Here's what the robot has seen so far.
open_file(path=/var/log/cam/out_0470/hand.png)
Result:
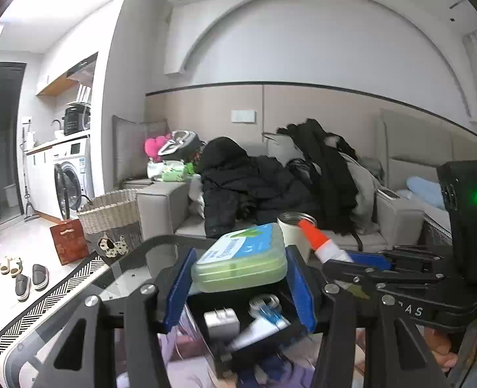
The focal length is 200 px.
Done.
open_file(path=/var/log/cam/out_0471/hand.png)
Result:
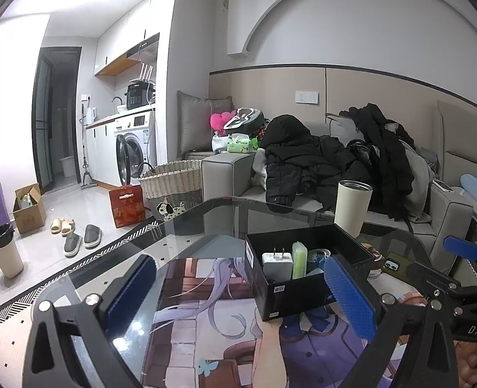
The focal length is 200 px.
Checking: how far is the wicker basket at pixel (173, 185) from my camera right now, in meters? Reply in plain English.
In this image, the depth of the wicker basket at pixel (173, 185) is roughly 1.130 m.
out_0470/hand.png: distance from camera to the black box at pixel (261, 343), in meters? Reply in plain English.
In camera coordinates, the black box at pixel (261, 343) has a depth of 0.194 m.
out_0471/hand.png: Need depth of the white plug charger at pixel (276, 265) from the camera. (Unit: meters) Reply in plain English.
Along the camera's viewing axis, the white plug charger at pixel (276, 265) is 0.270 m out.
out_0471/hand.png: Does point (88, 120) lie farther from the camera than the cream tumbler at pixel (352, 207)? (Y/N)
Y
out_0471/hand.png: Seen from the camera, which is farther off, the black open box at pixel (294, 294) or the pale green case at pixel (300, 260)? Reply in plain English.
Looking at the black open box at pixel (294, 294) and the pale green case at pixel (300, 260), the one further back is the pale green case.
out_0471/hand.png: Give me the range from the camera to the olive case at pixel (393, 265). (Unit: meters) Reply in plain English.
The image puts the olive case at pixel (393, 265) at a depth of 0.292 m.
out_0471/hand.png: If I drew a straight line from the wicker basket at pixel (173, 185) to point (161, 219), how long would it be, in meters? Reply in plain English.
Measured point to point, the wicker basket at pixel (173, 185) and point (161, 219) are 0.257 m apart.
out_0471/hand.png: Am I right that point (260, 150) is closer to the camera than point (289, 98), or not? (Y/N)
Y
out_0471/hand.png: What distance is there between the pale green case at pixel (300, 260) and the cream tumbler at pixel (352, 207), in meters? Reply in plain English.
The pale green case at pixel (300, 260) and the cream tumbler at pixel (352, 207) sit about 0.215 m from each other.
